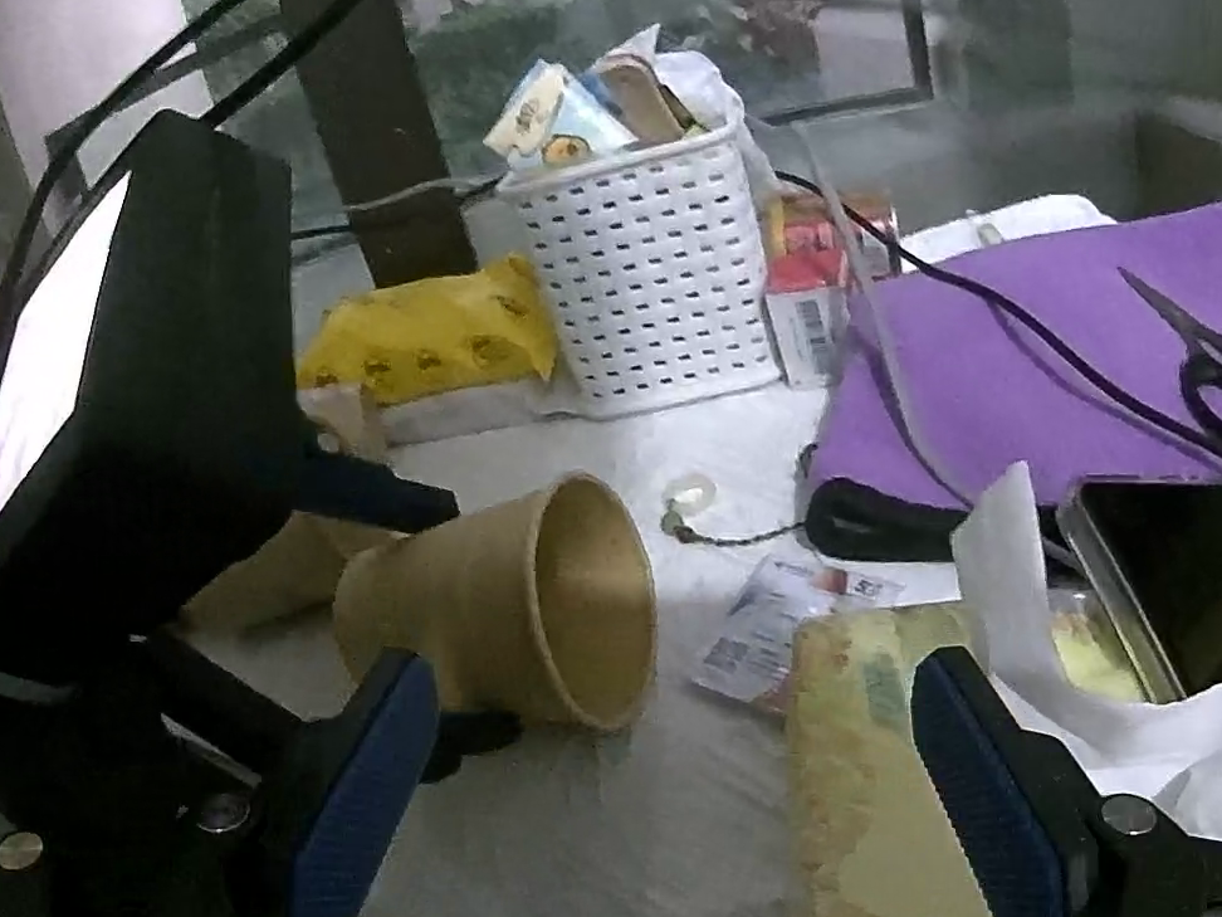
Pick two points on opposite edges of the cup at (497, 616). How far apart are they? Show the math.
Physical size ≈ 5.9 cm
Endpoints: (462, 516), (536, 727)
Size in pixels = sqrt((536 - 462)^2 + (727 - 516)^2) = 224 px
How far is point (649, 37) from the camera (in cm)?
31.6
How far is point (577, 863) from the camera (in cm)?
17.7
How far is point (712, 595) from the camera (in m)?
0.246
